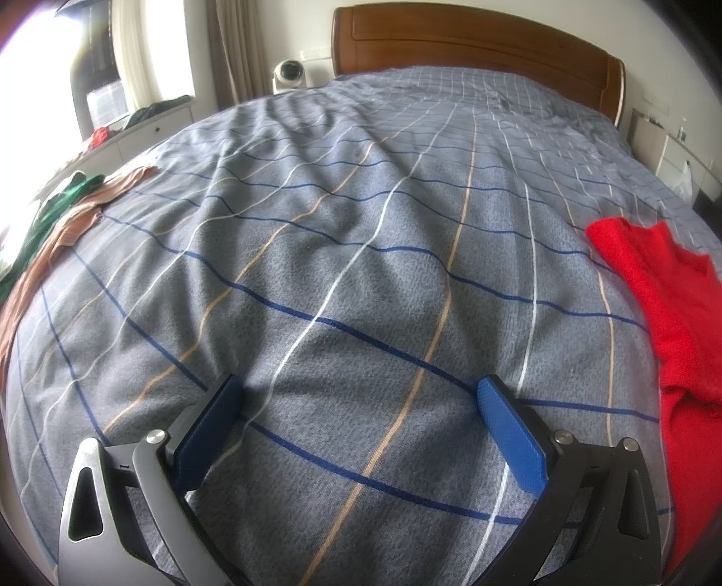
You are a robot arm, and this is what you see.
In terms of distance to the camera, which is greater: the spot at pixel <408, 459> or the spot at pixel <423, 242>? the spot at pixel <423, 242>
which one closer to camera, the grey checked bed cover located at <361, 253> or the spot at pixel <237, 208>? the grey checked bed cover located at <361, 253>
